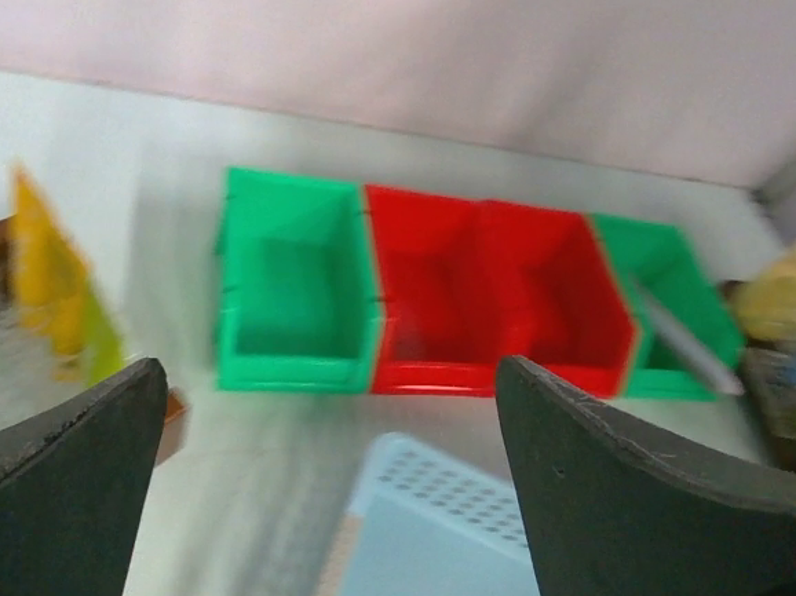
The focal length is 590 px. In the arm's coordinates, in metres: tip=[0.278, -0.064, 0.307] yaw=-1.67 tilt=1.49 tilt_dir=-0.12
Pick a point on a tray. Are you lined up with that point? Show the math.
Tray: pixel (430, 563)
Going straight down, the gripper lands at: (216, 582)
Gap right in the picture ≈ 0.155 m
Gap up in the picture ≈ 0.019 m
Picture right, in the arm's axes = (cos(yaw), sin(yaw)) = (cos(-1.67), sin(-1.67)) = (-0.099, -0.995)
Picture up, in the arm's axes = (-sin(yaw), cos(yaw)) = (0.995, -0.099)
Move = gap right · picture right + gap up · picture up = 0.155 · (-0.099, -0.995) + 0.019 · (0.995, -0.099) = (0.004, -0.156) m
Goal = tip + move = (0.278, -0.064) + (0.004, -0.156) = (0.282, -0.220) m
Length of the move = √(0.004² + (-0.156)²) = 0.156 m
Lined up (within 0.02 m)? 0.156 ≥ 0.02, so no
